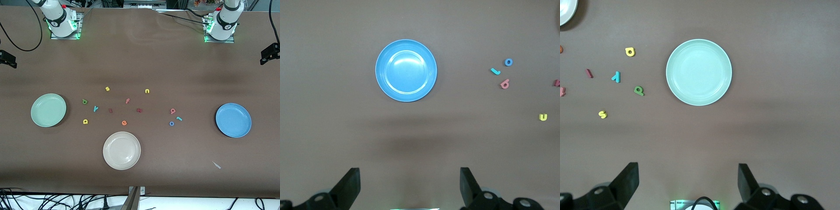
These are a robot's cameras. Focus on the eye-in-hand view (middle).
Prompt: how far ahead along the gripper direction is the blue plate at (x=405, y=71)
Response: About 41.5cm, forward only.

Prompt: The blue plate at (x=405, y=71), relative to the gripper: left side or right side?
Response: The blue plate at (x=405, y=71)? left.

